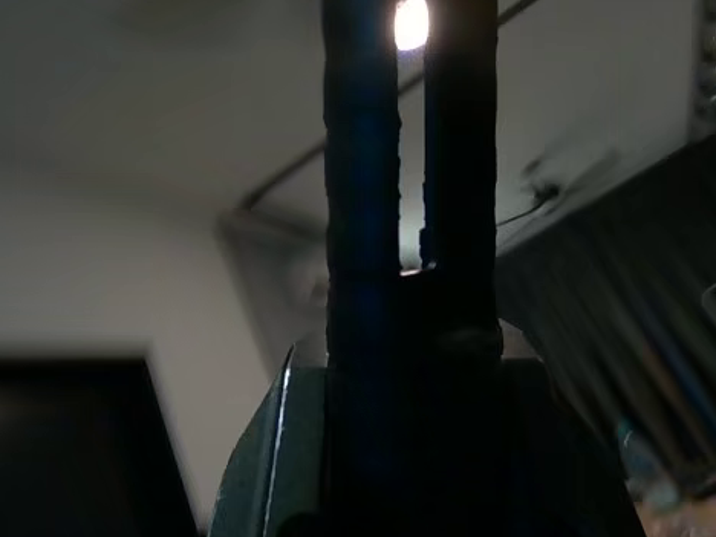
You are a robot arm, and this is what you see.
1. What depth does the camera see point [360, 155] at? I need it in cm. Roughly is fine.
The range from the camera to point [360, 155] is 7 centimeters.
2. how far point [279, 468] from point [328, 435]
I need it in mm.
The distance from point [279, 468] to point [328, 435] is 8 millimeters.
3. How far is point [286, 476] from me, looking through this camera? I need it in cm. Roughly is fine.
From where the picture was taken, point [286, 476] is about 7 centimeters away.
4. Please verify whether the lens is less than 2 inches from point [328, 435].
no
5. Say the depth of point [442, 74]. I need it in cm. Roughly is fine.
From the lens, point [442, 74] is about 7 centimeters away.
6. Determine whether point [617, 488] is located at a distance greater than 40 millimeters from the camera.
yes
